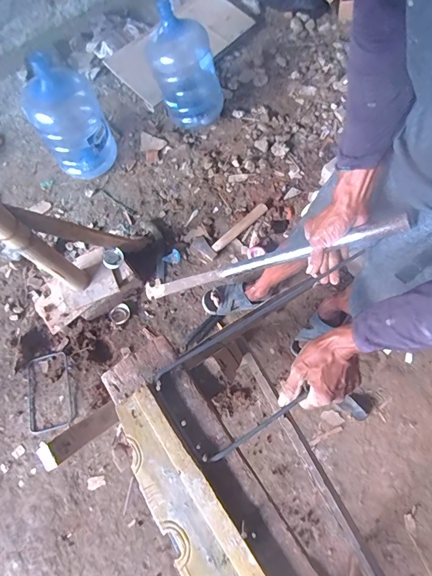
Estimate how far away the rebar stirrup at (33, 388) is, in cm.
124.3
